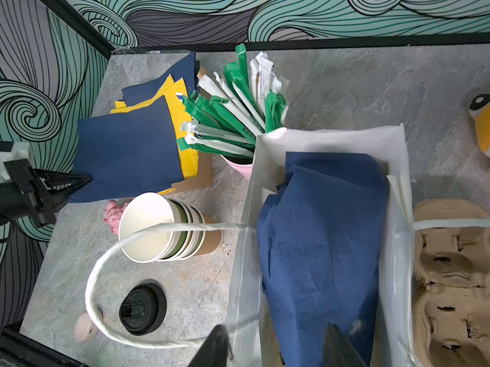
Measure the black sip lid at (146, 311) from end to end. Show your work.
Real span ≈ 8.8 cm
Endpoints: (130, 290), (158, 327)
Span in pixels = √((158 − 130)² + (327 − 290)²) = 46 px
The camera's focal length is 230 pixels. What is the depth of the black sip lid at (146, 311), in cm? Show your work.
Depth = focal length × real span / span in pixels = 230 × 8.8 / 46 = 44.0 cm
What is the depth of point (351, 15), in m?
0.47
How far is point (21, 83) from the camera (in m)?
0.54
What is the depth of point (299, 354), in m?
0.18
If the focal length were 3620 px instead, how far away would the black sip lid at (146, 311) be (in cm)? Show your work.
Depth = focal length × real span / span in pixels = 3620 × 8.8 / 46 = 692.5 cm
